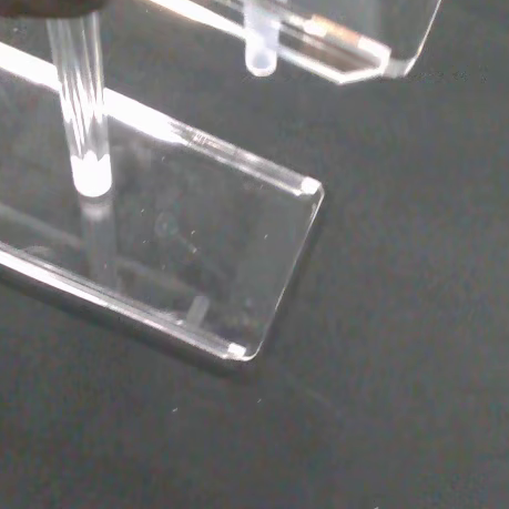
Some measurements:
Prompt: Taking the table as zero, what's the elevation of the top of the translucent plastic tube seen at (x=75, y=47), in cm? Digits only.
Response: 11.1

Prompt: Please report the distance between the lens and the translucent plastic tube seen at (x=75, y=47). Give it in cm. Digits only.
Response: 22.5

